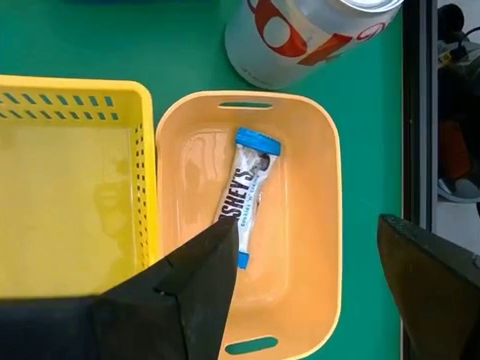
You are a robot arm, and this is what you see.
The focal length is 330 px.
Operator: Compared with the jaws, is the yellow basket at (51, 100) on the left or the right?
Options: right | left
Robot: left
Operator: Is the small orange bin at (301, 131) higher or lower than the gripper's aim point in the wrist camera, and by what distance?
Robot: Up by 1 cm.
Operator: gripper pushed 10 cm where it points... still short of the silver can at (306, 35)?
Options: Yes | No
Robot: No
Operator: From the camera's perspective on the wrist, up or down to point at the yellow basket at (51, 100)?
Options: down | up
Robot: up
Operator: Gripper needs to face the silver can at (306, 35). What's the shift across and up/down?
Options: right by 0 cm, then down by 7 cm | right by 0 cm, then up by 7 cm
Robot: right by 0 cm, then up by 7 cm
